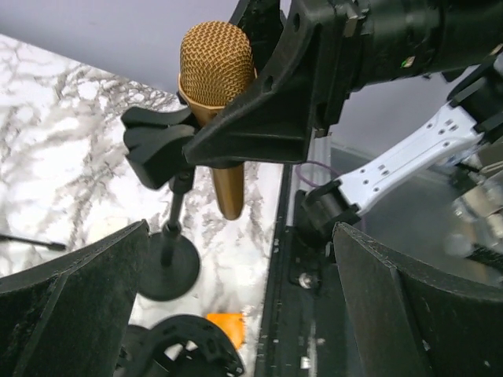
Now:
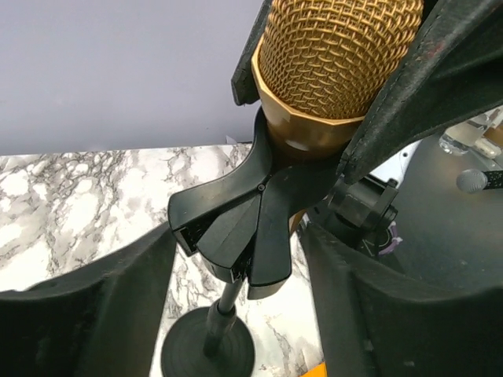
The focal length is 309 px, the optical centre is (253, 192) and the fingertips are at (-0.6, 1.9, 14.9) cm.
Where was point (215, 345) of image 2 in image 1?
[169, 259]
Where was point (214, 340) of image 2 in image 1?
[168, 253]
